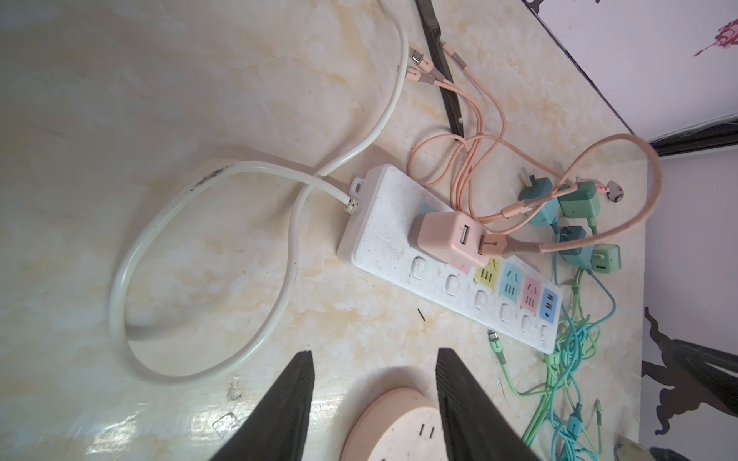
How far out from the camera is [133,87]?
14.3 centimetres

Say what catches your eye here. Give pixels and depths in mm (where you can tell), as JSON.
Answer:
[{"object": "pale teal plug", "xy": [544, 217]}, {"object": "peach plug", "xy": [445, 239], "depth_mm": 169}, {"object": "green plug", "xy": [579, 201], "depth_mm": 371}, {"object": "dark teal plug", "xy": [571, 235]}, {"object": "mint plug", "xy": [606, 259], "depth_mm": 435}]

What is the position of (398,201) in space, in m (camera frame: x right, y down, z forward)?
(0.020, -0.014, 0.199)

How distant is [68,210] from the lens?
0.425 ft

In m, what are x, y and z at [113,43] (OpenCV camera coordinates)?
(-0.140, -0.090, 0.139)

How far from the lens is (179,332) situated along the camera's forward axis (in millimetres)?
151

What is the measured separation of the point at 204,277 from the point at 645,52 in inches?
28.50

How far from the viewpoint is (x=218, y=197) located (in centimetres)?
16.3

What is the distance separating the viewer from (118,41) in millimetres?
140

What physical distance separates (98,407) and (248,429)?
142 millimetres

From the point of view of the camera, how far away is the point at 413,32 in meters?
0.25

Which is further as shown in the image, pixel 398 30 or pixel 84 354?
pixel 398 30

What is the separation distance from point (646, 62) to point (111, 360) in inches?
31.39

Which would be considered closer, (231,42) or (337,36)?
(231,42)

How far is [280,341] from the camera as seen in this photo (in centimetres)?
18.0

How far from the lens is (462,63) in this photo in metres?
0.27

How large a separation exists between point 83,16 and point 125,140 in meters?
0.06

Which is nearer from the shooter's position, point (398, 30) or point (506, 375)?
point (398, 30)
